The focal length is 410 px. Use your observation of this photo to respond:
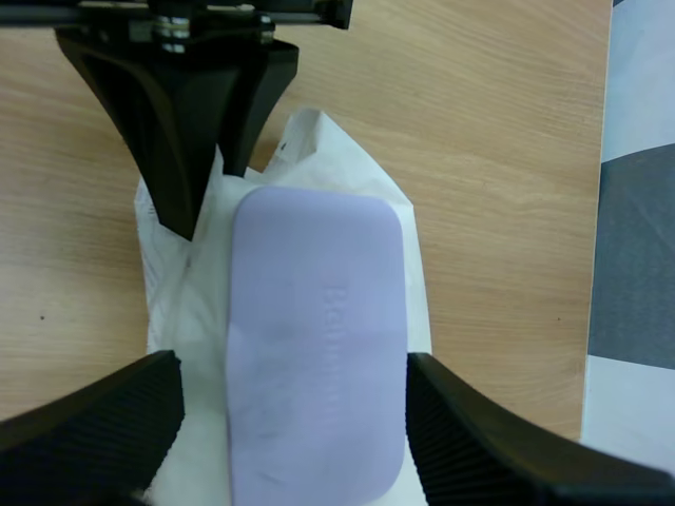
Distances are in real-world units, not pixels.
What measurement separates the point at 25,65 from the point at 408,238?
0.172 metres

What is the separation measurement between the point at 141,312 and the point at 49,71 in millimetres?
110

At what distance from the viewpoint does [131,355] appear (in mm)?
182

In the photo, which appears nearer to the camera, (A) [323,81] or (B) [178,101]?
(B) [178,101]

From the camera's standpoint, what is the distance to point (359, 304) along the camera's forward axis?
0.476 feet

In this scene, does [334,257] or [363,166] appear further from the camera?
[363,166]

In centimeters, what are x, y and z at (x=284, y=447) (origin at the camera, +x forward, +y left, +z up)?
(13.3, 1.8, -6.3)

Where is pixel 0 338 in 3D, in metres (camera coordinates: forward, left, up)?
(0.162, 0.136, -0.033)

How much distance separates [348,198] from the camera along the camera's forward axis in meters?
0.144

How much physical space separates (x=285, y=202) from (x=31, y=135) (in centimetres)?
12.0

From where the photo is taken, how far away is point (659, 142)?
295 millimetres

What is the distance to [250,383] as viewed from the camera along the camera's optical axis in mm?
128

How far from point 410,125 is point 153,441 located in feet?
0.699

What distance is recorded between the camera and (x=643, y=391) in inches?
11.20

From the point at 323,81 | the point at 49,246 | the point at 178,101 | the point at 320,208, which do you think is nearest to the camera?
the point at 178,101

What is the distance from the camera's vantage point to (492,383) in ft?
0.895

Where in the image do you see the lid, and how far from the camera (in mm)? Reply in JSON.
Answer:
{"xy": [317, 359], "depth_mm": 138}

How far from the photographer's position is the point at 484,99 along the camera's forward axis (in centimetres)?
27.4
